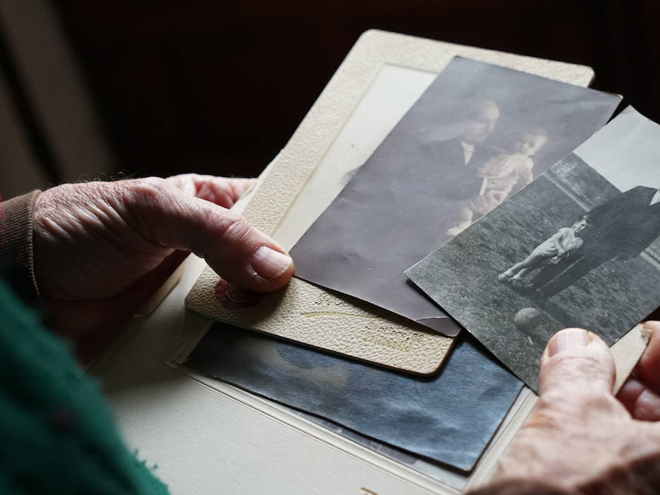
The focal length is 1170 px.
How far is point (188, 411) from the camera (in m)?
0.468
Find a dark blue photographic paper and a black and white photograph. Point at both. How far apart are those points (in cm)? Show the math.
Dark blue photographic paper: at (370, 390), depth ≈ 46.0 cm
Black and white photograph: at (594, 242), depth ≈ 47.5 cm
Gap in the image plane ≈ 10.7 cm
Depth gap = 47.5 - 46.0 = 1.5 cm
Distance = √(gap in the image plane² + depth gap²) = √(10.7² + 1.5²) = 10.8 cm
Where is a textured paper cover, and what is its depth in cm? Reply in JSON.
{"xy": [291, 177], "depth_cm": 54.0}
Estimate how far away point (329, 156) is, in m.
0.544
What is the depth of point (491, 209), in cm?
49.8
